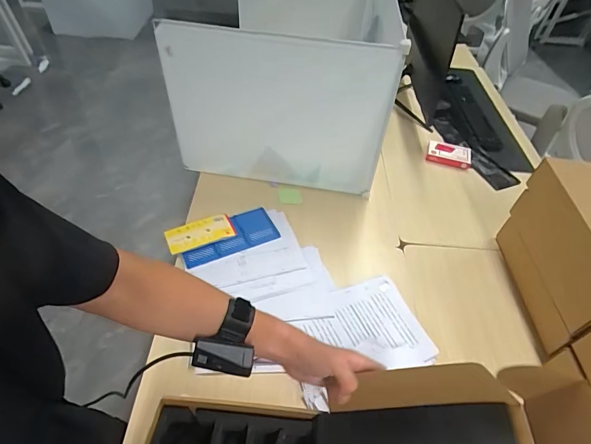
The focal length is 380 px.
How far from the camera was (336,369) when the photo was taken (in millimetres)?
467

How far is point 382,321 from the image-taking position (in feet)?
2.927

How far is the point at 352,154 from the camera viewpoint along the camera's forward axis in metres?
1.072

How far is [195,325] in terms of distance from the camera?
46.5 cm

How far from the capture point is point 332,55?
0.883 m

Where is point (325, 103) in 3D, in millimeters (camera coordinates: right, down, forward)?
(77, -309, 983)

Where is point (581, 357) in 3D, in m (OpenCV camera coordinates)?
(0.619, 0.293, 0.819)

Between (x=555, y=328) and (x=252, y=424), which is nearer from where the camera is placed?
(x=252, y=424)

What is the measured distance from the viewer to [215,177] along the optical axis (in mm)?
1182

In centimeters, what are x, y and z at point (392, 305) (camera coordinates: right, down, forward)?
(23.5, 20.2, 91.2)

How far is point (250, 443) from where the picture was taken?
0.560m

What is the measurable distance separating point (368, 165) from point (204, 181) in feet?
1.668

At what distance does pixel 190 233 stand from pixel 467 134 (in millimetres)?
1082

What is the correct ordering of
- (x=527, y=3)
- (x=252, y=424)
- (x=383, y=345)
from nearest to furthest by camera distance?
1. (x=252, y=424)
2. (x=383, y=345)
3. (x=527, y=3)

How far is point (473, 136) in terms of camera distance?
1.427 metres

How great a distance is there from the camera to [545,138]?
1.622m

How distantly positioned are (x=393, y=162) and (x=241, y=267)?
64.9cm

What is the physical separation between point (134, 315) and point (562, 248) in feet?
3.065

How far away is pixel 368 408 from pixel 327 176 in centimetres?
73.3

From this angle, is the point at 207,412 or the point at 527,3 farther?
the point at 527,3

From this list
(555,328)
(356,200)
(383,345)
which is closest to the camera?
(383,345)

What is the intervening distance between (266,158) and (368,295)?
49.7cm

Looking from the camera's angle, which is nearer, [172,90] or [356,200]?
[172,90]
